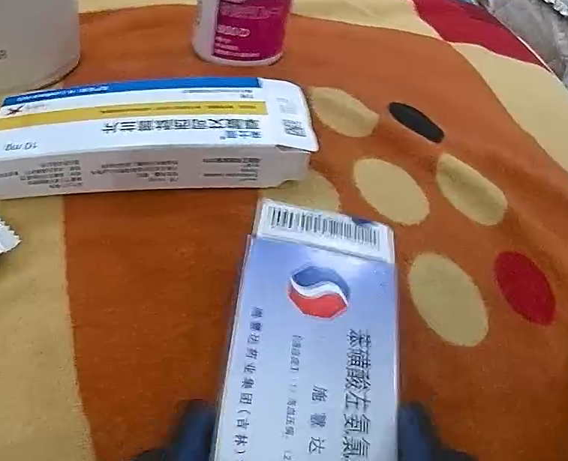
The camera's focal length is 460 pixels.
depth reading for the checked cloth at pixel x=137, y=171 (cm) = not in frame
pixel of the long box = x=308, y=414
